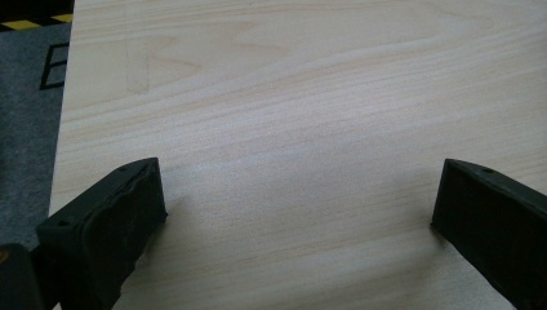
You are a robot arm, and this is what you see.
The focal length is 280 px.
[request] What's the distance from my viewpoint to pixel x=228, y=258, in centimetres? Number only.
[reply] 9.2
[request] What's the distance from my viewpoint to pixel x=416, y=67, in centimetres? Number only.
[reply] 12.7
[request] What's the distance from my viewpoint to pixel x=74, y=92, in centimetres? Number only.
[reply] 12.2
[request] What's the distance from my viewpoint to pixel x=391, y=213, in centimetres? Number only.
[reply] 9.8
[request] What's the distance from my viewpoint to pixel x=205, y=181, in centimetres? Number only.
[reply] 10.4
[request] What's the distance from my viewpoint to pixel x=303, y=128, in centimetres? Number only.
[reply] 11.4
